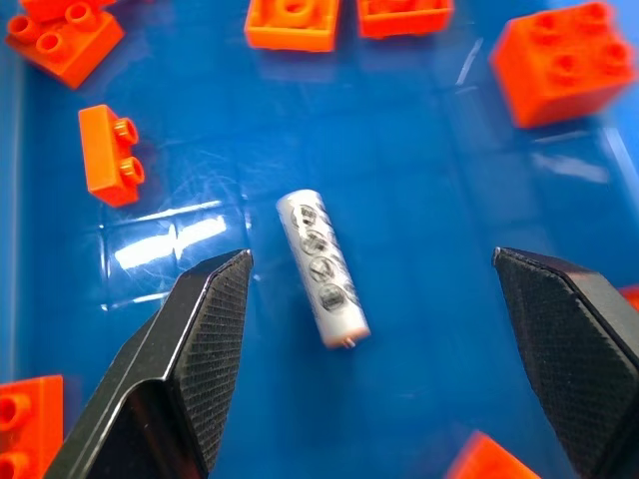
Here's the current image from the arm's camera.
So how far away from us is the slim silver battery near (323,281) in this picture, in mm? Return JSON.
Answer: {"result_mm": 119}
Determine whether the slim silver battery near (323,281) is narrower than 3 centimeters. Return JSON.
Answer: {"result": true}
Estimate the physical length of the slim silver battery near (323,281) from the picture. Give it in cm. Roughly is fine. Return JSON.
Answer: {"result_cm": 5}
